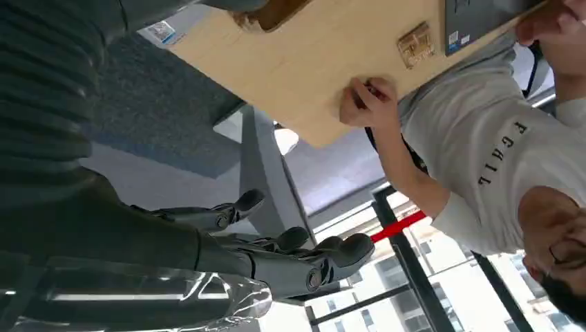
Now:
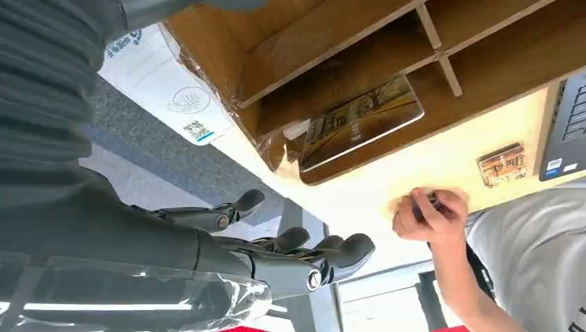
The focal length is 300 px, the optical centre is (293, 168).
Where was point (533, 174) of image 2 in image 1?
[440, 50]
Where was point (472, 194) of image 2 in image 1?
[398, 79]
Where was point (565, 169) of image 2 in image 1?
[462, 42]
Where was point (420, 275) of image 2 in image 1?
[374, 195]
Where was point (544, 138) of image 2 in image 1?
[442, 15]
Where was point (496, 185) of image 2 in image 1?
[415, 65]
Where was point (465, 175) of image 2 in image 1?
[390, 60]
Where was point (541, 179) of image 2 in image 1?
[446, 54]
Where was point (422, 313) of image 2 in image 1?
[381, 226]
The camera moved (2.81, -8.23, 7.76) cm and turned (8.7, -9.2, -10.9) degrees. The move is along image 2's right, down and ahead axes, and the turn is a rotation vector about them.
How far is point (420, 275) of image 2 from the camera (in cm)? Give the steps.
In image 1: (374, 195)
Lens distortion: small
With the camera's turn undone = (374, 195) rotated by (-8.7, 9.2, 10.9) degrees = (420, 266)
Parallax in y = 266 - 275 = -9 px, too small to triangulate
Depth by eye ≈ 326.4 cm
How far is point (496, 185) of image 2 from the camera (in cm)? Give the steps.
In image 1: (415, 65)
Lens distortion: small
With the camera's turn undone = (415, 65) rotated by (-8.7, 9.2, 10.9) degrees = (484, 137)
Parallax in y = 137 - 185 = -48 px
Pixels from centre = 137 - 168 = -31 px
Depth = (focal length * move down - pixels from centre * move ahead) / parallax = (300 * (-8.23) - (-31) * 7.76) / (-48) = (-2469 - (-240.56)) / (-48) = -2228.44 / (-48) = 46.4 cm
